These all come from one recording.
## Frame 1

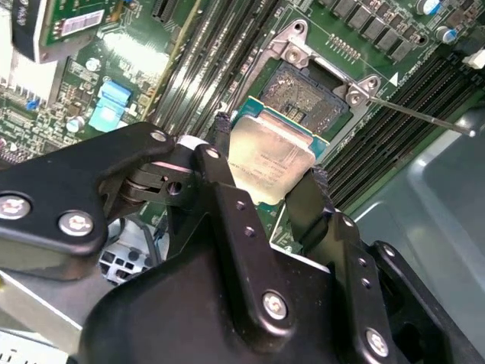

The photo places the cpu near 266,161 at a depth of 14.7 centimetres.
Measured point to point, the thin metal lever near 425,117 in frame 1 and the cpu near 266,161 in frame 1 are 7.7 centimetres apart.
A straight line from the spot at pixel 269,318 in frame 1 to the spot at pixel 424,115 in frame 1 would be 12.9 centimetres long.
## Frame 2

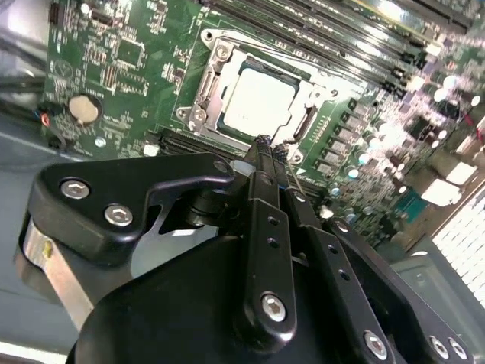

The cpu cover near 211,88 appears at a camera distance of 20.5 centimetres.
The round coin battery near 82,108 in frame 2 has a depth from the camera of 21.3 centimetres.
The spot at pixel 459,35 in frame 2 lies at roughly 19.0 centimetres from the camera.
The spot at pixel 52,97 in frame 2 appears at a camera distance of 21.4 centimetres.
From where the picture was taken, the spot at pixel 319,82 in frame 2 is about 20.7 centimetres away.
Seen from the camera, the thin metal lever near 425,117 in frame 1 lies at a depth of 14.0 centimetres.
